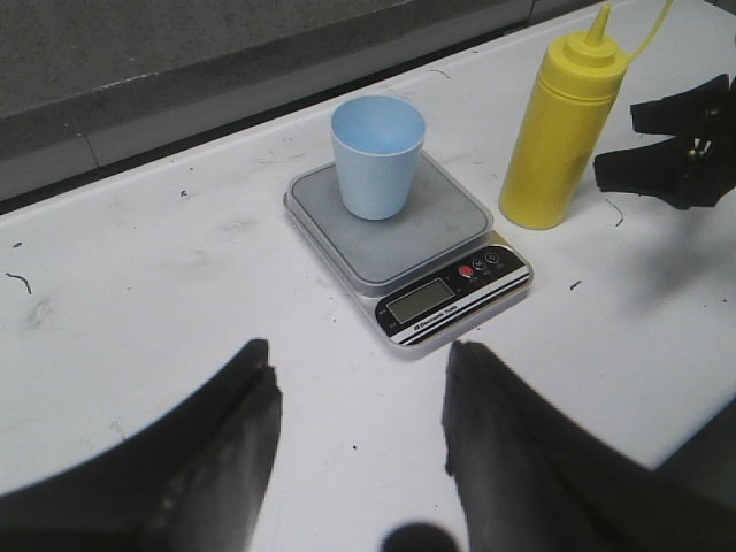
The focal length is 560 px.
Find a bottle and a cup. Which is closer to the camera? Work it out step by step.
Bottle: at (583, 68), depth ~ 41.4 cm
Cup: at (376, 129), depth ~ 46.4 cm
Comparison: 41.4 < 46.4
Closer to the camera: bottle
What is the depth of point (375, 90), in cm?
67.5
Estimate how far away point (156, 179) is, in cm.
55.9
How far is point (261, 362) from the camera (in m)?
0.108
